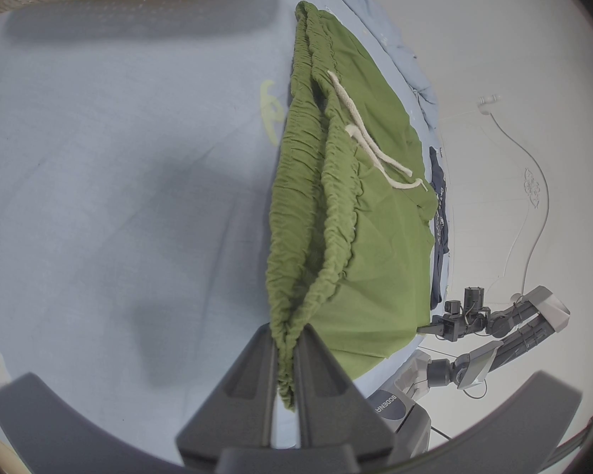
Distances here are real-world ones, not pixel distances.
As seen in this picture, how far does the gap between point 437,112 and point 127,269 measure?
4.098 feet

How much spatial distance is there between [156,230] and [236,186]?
0.05m

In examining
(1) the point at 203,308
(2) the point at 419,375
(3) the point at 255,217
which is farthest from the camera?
(2) the point at 419,375

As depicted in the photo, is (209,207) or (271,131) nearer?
(209,207)

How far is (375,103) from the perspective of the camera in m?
0.16

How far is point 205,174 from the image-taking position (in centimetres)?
8.4

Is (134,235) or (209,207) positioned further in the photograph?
(209,207)

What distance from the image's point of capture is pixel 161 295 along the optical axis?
0.07 meters

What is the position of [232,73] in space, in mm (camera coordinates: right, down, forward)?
(-40, -107, 90)

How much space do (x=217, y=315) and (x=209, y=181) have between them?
7.1cm

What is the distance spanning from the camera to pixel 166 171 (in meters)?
0.07

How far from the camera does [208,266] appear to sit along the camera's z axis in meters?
0.09

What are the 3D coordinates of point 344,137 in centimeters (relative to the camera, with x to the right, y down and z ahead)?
(3.3, -6.7, 11.3)

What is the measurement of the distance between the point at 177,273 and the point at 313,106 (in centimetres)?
14.1

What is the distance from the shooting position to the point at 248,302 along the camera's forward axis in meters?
0.10

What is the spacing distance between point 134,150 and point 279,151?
0.278ft

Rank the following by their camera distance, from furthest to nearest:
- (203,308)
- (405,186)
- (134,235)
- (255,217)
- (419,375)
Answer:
(419,375) → (405,186) → (255,217) → (203,308) → (134,235)

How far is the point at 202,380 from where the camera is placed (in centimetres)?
7.8

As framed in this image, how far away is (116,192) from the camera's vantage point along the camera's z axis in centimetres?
5.6

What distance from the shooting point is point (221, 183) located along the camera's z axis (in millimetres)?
90

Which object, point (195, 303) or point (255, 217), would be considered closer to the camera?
point (195, 303)

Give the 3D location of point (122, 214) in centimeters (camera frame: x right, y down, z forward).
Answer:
(-7.4, -0.9, 5.8)

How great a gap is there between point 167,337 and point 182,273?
3.3 centimetres
